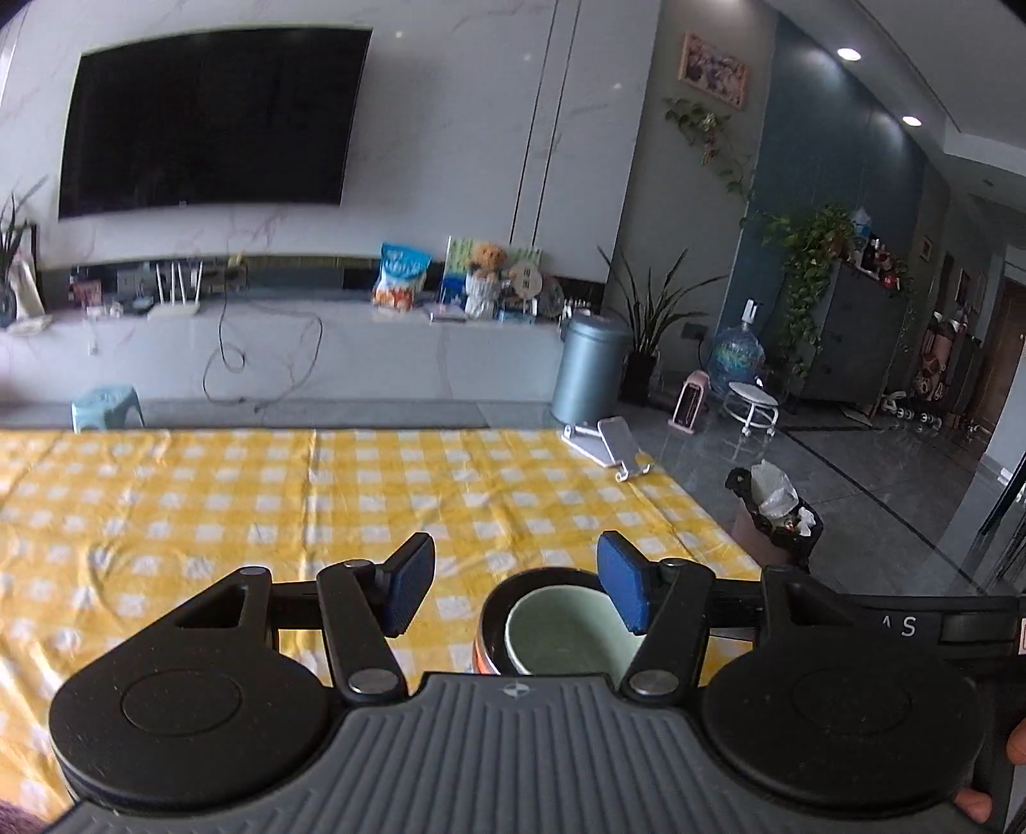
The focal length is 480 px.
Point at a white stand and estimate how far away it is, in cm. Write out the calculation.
Location: (610, 444)
Edge pixels: (597, 462), (626, 423)
Size in pixels = sqrt((626 - 597)^2 + (462 - 423)^2) = 49 px
True size: about 7.7 cm
Depth = focal length * true size / size in pixels = 480 * 7.7 / 49 = 75.4 cm
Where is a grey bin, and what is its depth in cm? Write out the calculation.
Location: (589, 378)
Edge pixels: (561, 365), (621, 377)
Size in pixels = sqrt((621 - 561)^2 + (377 - 365)^2) = 61 px
True size: about 23.3 cm
Depth = focal length * true size / size in pixels = 480 * 23.3 / 61 = 183.3 cm
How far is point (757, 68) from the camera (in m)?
1.768
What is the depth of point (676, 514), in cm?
63.8
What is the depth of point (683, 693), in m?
0.057
